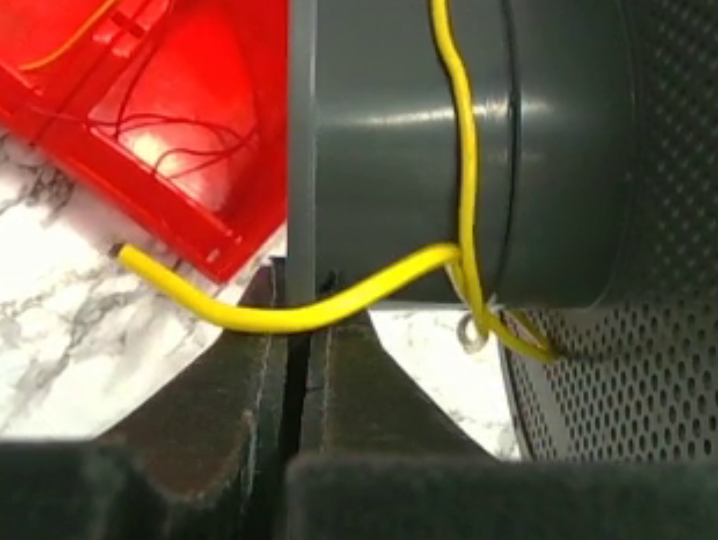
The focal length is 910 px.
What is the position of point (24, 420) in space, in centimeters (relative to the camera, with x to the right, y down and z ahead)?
(-15.8, 7.0, 43.4)

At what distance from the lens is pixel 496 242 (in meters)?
0.171

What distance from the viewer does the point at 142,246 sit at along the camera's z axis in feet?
1.604

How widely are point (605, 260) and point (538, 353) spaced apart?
0.037 metres

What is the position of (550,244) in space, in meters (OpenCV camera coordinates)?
(0.036, -0.005, 0.170)

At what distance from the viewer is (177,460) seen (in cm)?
7.7

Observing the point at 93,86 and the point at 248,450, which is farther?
the point at 93,86

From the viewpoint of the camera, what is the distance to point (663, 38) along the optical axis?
0.499 ft

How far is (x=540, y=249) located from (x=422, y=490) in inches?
5.55

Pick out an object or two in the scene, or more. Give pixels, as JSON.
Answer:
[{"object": "yellow cable", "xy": [462, 133]}]

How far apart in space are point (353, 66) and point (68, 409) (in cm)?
33.5

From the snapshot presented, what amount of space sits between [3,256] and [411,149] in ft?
1.116

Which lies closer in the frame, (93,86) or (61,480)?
(61,480)

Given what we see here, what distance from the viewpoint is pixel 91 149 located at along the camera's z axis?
442 mm

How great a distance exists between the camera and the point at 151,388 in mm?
472

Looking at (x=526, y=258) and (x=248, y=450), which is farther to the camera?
(x=526, y=258)

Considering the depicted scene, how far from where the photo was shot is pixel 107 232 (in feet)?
1.574

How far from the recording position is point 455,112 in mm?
162
